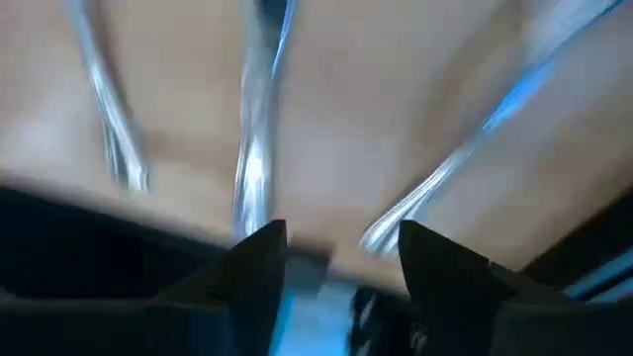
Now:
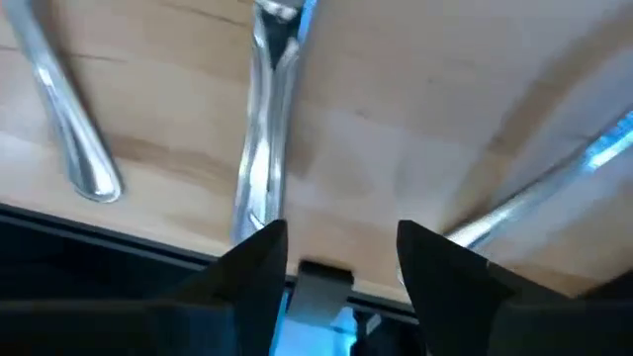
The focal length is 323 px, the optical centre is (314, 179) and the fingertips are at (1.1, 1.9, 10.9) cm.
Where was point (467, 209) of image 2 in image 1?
[407, 183]
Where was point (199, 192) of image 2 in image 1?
[208, 186]
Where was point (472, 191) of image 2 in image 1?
[410, 169]
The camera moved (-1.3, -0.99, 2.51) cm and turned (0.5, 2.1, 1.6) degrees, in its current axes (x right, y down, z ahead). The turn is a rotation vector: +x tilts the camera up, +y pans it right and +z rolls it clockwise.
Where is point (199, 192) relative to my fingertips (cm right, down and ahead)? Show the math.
Match in image 1: (208, 186)
Lens distortion: small
With the camera's turn undone = (208, 186) rotated by (-0.5, -2.1, -1.6) degrees = (195, 192)
Shift in x = 195 - 199 = -4 px, too small to triangulate
Depth by eye ≈ 13.0 cm
Right of the camera = (x - centre x) × depth / focal length = (199 - 314) × 13.0 / 323 = -4.6 cm
Down from the camera = (y - centre y) × depth / focal length = (192 - 179) × 13.0 / 323 = 0.5 cm
Offset = (right, down, depth) - fingertips = (-4.6, 0.5, 13.0) - (1.1, 1.9, 10.9) = (-5.7, -1.4, 2.1) cm
Between the fingers? no
